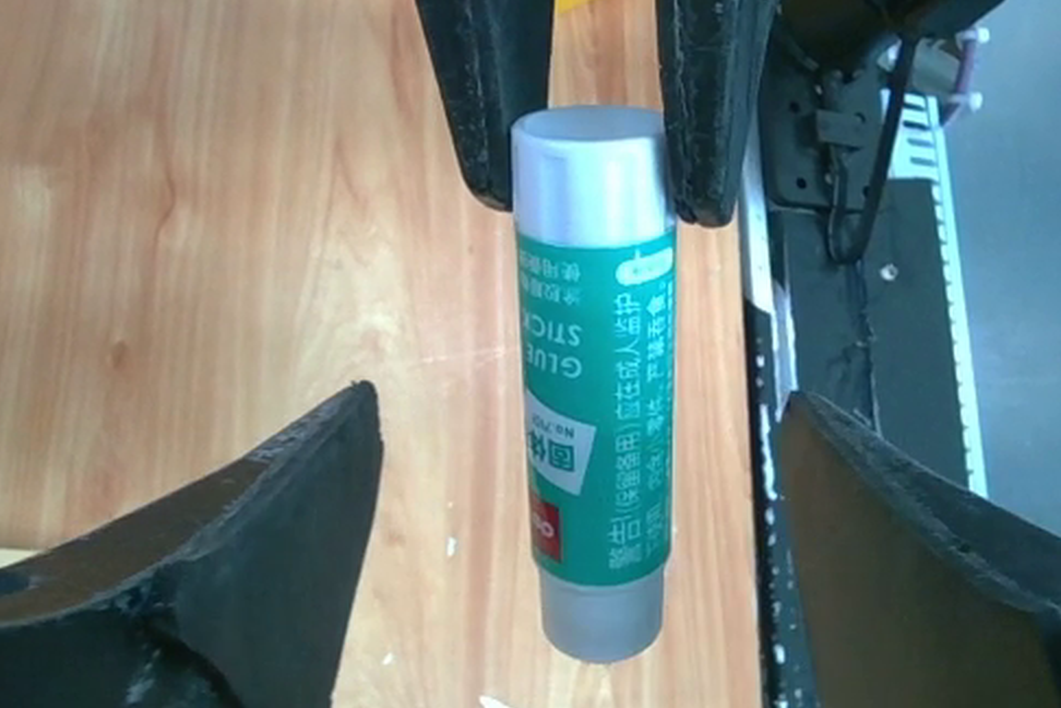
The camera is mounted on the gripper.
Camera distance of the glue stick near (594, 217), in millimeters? ~103 mm.
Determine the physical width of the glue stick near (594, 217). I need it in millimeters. ~18 mm.
